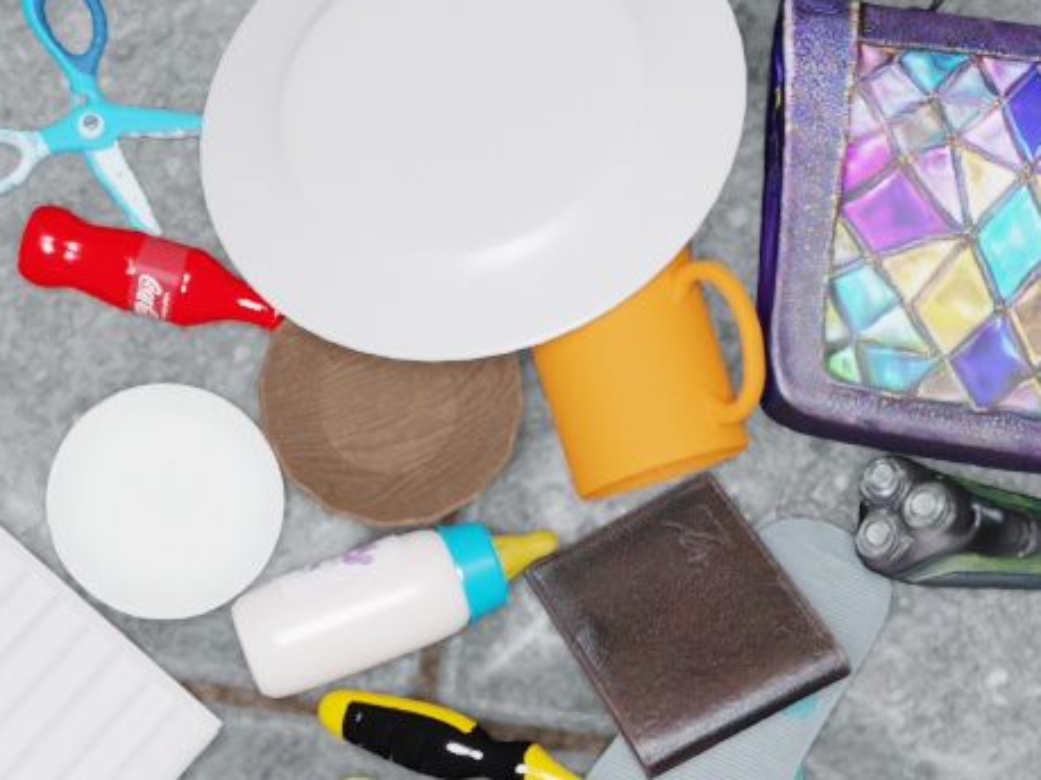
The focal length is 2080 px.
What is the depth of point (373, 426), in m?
0.911
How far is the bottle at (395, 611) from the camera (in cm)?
91.1
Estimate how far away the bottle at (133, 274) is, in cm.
92.7
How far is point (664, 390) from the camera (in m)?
0.855
